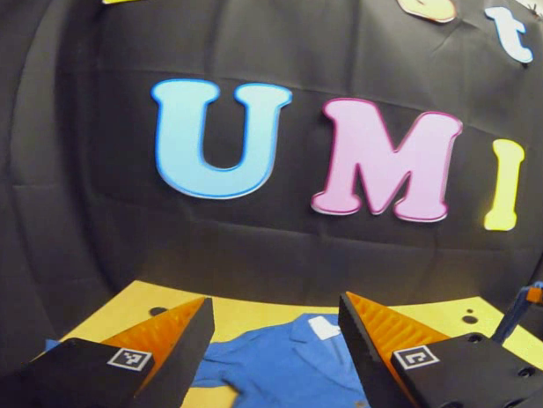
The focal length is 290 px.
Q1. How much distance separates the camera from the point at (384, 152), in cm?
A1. 60.8

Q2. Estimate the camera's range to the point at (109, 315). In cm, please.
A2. 57.4

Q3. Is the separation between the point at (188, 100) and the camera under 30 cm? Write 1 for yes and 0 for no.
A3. 0

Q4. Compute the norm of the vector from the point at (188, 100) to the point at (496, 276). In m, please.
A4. 1.114

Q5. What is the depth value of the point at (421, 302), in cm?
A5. 71.7

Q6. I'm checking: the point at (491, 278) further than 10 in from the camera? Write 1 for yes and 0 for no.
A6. 1

